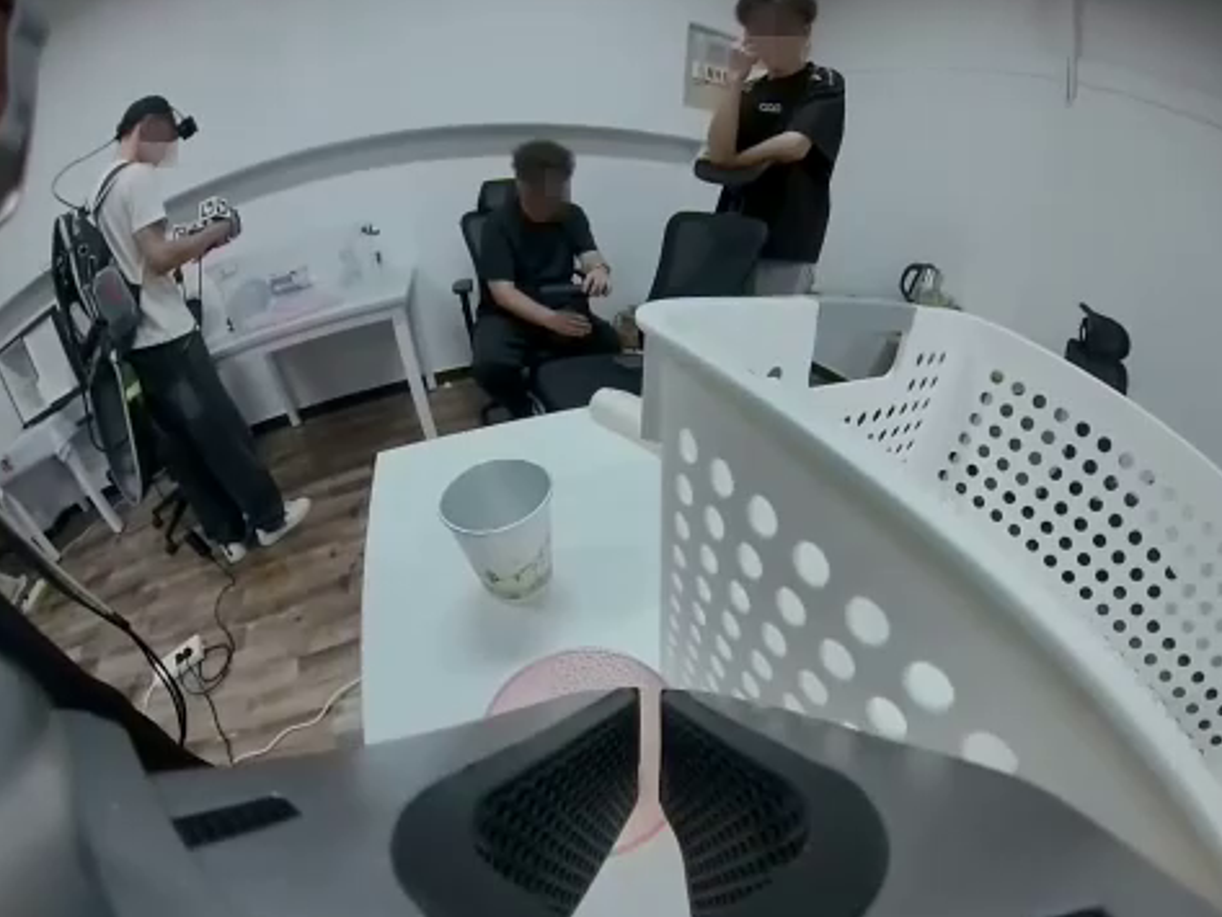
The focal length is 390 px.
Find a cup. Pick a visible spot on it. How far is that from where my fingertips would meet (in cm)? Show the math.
Where the fingertips would meet: at (623, 684), depth ≈ 10.7 cm
Cup: at (494, 504), depth ≈ 27.7 cm
Forward = object depth − fingertip depth = 27.7 − 10.7 = 17.0 cm
Right of the fingertips ≈ -10.5 cm
Down from the fingertips ≈ -5.0 cm
Total distance = √(forward² + right² + down²) = √(17.0² + (-10.5)² + (-5.0)²) = 20.6 cm
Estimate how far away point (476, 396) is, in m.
2.153
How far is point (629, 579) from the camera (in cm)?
30.9
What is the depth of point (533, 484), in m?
0.272
